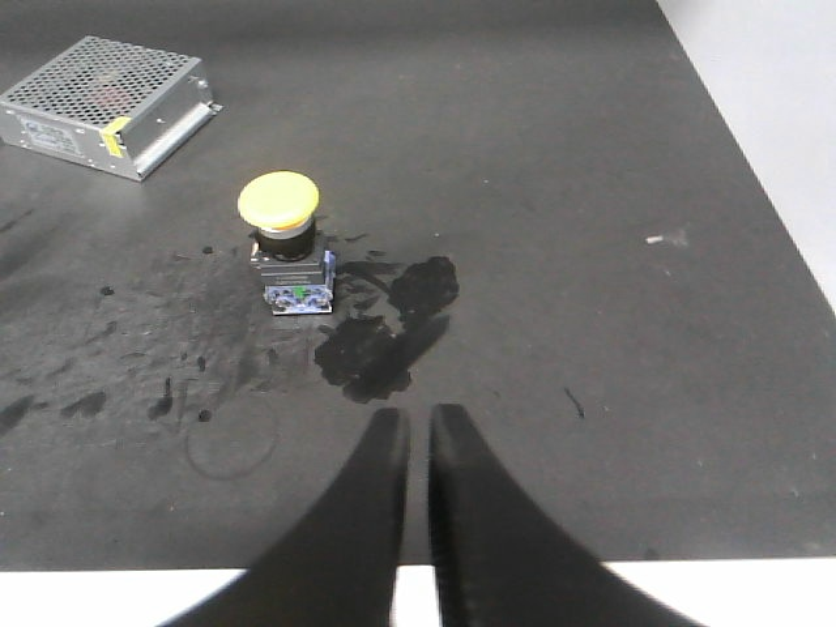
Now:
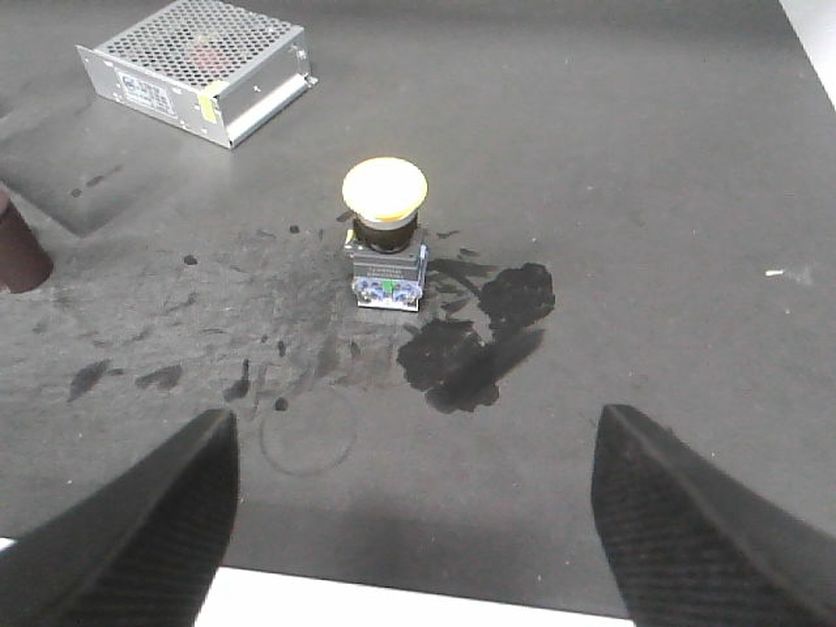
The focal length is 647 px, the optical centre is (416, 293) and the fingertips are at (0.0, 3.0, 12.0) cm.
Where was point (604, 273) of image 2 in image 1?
[502, 258]
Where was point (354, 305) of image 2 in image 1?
[270, 314]
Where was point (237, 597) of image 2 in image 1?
[167, 594]
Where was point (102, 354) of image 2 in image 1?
[26, 390]
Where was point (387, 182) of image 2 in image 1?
[280, 194]
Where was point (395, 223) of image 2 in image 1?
[292, 231]
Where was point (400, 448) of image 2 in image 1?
[321, 441]
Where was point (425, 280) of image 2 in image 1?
[335, 283]
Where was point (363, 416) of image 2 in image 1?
[285, 415]
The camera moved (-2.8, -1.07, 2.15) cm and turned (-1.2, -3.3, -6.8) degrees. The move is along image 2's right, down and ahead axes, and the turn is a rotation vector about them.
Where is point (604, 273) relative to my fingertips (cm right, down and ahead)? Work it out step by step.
In image 1: (502, 258)
Lens distortion: small
With the camera's turn undone = (502, 258) rotated by (1.2, 3.3, 6.8) degrees = (545, 257)
Parallax in x = 545 - 604 = -59 px
Pixels from centre = 545 - 416 = 129 px
Depth = (focal length × move right - pixels from centre × move ahead) / parallax = (647 × (-2.8) - 129 × 2.15) / (-59) = (-1811.6 - 277.35) / (-59) = -2088.95 / (-59) = 35.4 cm
Right of the camera = (x - centre x) × depth / focal length = (604 - 416) × 35.4 / 647 = 10.3 cm
Down from the camera = (y - centre y) × depth / focal length = (273 - 293) × 35.4 / 647 = -1.1 cm
From the fingertips = (right, down, depth) - fingertips = (10.3, -1.1, 35.4) - (0.0, 3.0, 12.0) = (10.3, -4.1, 23.4) cm
Between the fingers? no
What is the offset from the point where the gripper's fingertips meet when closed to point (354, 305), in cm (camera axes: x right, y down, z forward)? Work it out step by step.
In image 1: (270, 314)
Lens distortion: small
With the camera's turn undone = (270, 314) rotated by (1.2, 3.3, 6.8) degrees = (308, 285)
Parallax in x = 308 - 354 = -46 px
Pixels from centre = 308 - 416 = -108 px
Depth = (focal length × move right - pixels from centre × move ahead) / parallax = (647 × (-2.8) - (-108) × 2.15) / (-46) = (-1811.6 - (-232.2)) / (-46) = -1579.4 / (-46) = 34.3 cm
Right of the camera = (x - centre x) × depth / focal length = (354 - 416) × 34.3 / 647 = -3.3 cm
Down from the camera = (y - centre y) × depth / focal length = (305 - 293) × 34.3 / 647 = 0.6 cm
From the fingertips = (right, down, depth) - fingertips = (-3.3, 0.6, 34.3) - (0.0, 3.0, 12.0) = (-3.3, -2.4, 22.3) cm
Between the fingers? no
